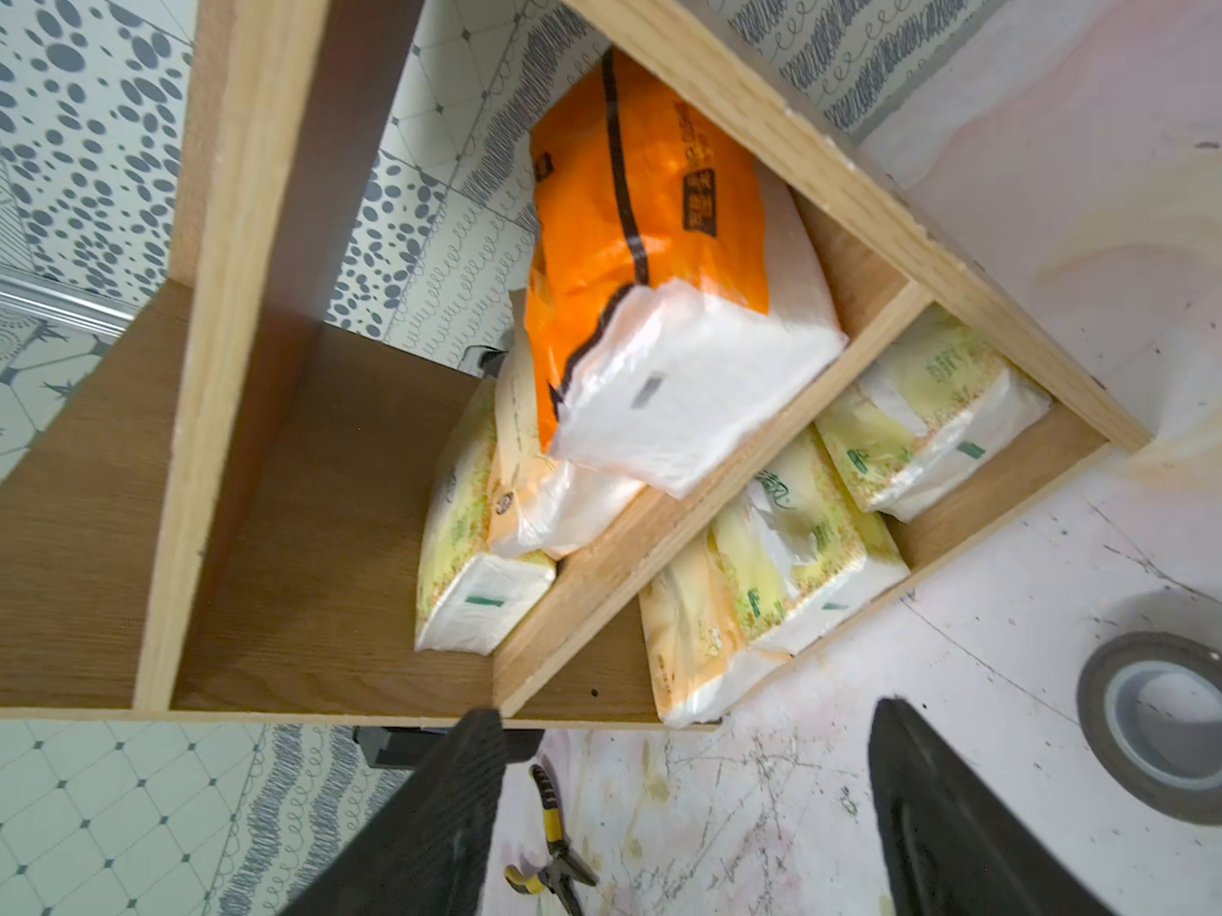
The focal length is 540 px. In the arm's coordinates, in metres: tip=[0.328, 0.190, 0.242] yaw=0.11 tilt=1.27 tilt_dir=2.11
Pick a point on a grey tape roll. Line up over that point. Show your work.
Grey tape roll: pixel (1183, 725)
Spot straight below the gripper: (1126, 776)
Gap right in the image ≈ 0.018 m
Gap up in the image ≈ 0.015 m
Image right, in the arm's axes = (cos(yaw), sin(yaw)) = (cos(0.11), sin(0.11)) = (0.994, 0.110)
Image up, in the arm's axes = (-sin(yaw), cos(yaw)) = (-0.110, 0.994)
Move = gap right × image right + gap up × image up = 0.018 × (0.994, 0.110) + 0.015 × (-0.110, 0.994) = (0.016, 0.017) m
Target = tip + move = (0.328, 0.190) + (0.016, 0.017) = (0.344, 0.207) m
Distance to move = √(0.016² + 0.017²) = 0.023 m
Lined up before the move (within 0.02 m)? 0.023 ≥ 0.02, so no
